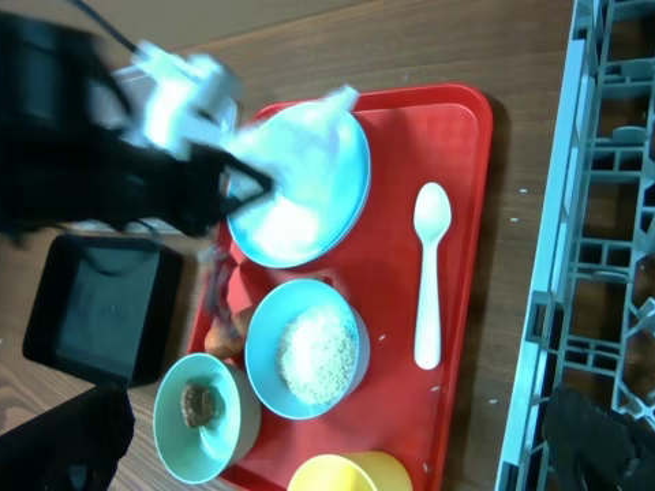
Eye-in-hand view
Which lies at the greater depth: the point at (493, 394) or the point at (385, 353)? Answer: The point at (385, 353)
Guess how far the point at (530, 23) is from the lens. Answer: 394 millimetres
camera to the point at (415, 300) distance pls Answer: 386 millimetres
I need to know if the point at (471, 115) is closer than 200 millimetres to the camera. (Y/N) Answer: N
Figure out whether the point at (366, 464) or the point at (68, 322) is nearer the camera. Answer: The point at (366, 464)
